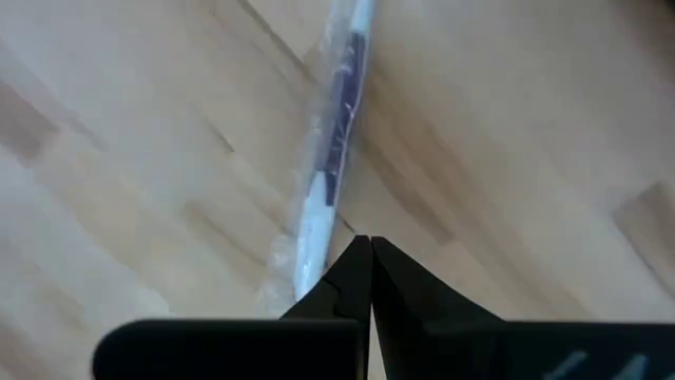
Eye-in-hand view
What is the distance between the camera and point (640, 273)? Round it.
Somewhere near 0.13 m.
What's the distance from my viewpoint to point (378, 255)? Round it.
Looks like 0.09 m.
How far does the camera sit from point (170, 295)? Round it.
Point (170, 295) sits about 0.17 m away.
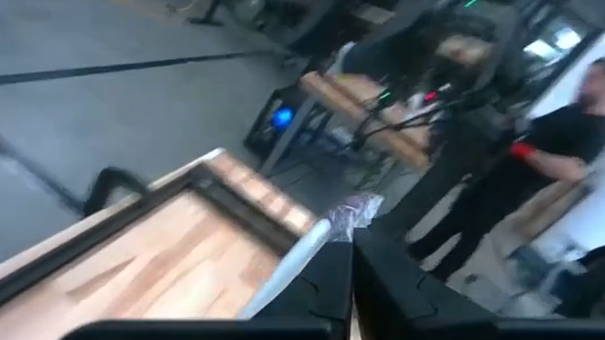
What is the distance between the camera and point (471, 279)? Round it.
Somewhere near 2.98 m.
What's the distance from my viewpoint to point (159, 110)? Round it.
Looks like 2.51 m.
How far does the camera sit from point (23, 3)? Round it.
Point (23, 3) sits about 2.65 m away.
